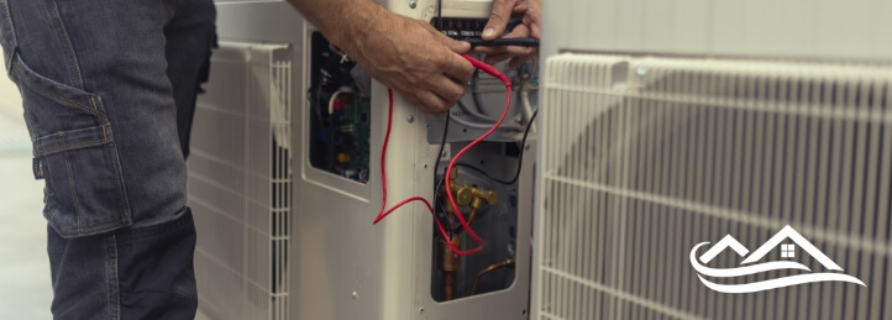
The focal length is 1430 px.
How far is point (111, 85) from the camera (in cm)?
185.0
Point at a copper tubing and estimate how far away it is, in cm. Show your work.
Position in the image: (449, 266)
Edges: (449, 299), (452, 237)
Span in the image = √((452 - 449)² + (299 - 237)²) = 62 px
Physical span ≈ 9.0 cm
Depth = focal length · physical span / span in the image = 1430 · 9.0 / 62 = 207.6 cm
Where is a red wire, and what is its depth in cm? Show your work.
Position in the image: (447, 168)
Edges: (428, 208), (484, 64)
Span in the image = √((484 - 428)² + (208 - 64)²) = 155 px
Physical span ≈ 21.1 cm
Depth = focal length · physical span / span in the image = 1430 · 21.1 / 155 = 194.7 cm
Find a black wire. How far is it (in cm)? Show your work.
Position in the image: (519, 158)
Edges: (437, 189), (538, 114)
Span in the image = √((538 - 437)² + (189 - 114)²) = 126 px
Physical span ≈ 18.0 cm
Depth = focal length · physical span / span in the image = 1430 · 18.0 / 126 = 204.3 cm
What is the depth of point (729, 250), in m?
1.491
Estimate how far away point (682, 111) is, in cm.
150.8
